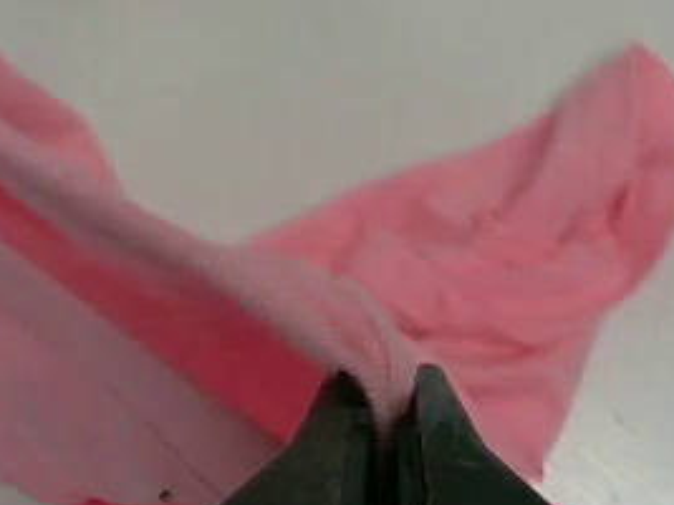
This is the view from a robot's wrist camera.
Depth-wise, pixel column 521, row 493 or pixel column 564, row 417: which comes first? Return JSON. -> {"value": "pixel column 521, row 493"}
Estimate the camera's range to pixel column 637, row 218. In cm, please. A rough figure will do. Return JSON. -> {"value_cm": 40}
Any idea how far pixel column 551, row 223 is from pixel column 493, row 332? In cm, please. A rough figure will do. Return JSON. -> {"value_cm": 5}
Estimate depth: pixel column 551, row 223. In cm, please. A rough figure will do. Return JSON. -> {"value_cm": 40}
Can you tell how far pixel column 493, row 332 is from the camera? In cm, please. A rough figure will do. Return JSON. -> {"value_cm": 39}
